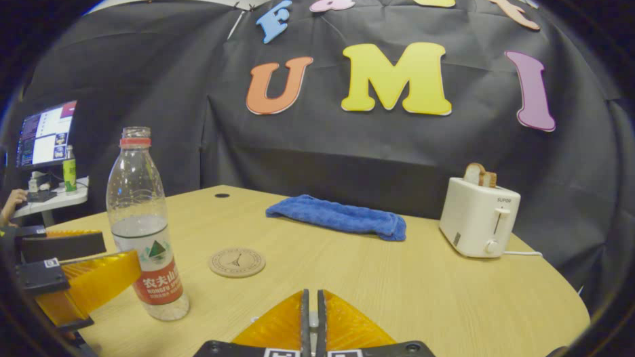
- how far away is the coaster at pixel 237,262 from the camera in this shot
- The distance from the camera to the coaster at pixel 237,262 is 323 millimetres.
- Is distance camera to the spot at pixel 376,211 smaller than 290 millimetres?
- no
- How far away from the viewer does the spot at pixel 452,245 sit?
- The distance between the lens and the spot at pixel 452,245 is 440 millimetres.
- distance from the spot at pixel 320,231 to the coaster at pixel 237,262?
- The distance from the spot at pixel 320,231 to the coaster at pixel 237,262 is 234 millimetres.
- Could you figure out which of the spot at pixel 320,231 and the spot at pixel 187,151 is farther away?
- Between the spot at pixel 320,231 and the spot at pixel 187,151, the one lying at greater depth is the spot at pixel 187,151.
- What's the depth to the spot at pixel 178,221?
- The spot at pixel 178,221 sits 496 millimetres from the camera.
